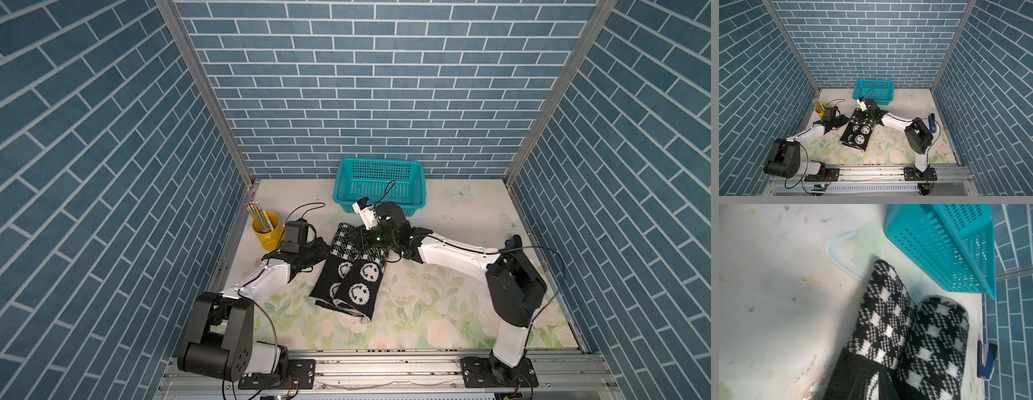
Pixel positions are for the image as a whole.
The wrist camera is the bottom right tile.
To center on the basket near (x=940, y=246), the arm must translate right.
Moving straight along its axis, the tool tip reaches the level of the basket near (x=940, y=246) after 15.1 cm.
